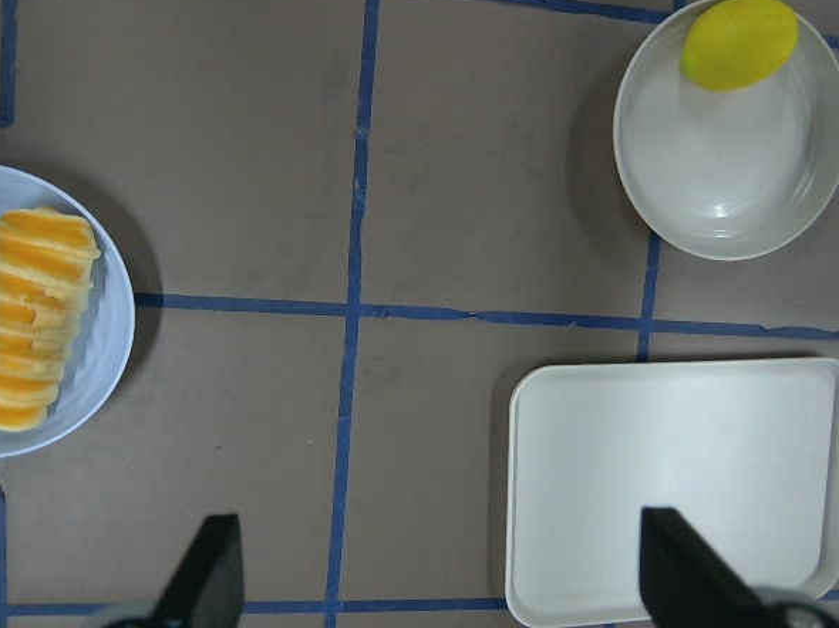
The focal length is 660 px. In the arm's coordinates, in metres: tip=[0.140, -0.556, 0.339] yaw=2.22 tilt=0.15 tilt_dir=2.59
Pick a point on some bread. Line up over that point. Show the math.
Bread: at (26, 318)
Spot straight below the gripper: (341, 339)
Offset right in the image: about -0.204 m
Offset up in the image: about 0.027 m
Image right, in the arm's axes = (cos(yaw), sin(yaw)) = (cos(2.22), sin(2.22)) = (-0.605, 0.797)
Image up, in the arm's axes = (-sin(yaw), cos(yaw)) = (-0.797, -0.605)
Move = offset right * image right + offset up * image up = -0.204 * (-0.605, 0.797) + 0.027 * (-0.797, -0.605) = (0.102, -0.179) m
Target = tip + move = (0.140, -0.556) + (0.102, -0.179) = (0.242, -0.735) m
Length of the move = sqrt(0.102^2 + (-0.179)^2) = 0.206 m
Lined up already (within 0.02 m)? 0.206 >= 0.02, so no
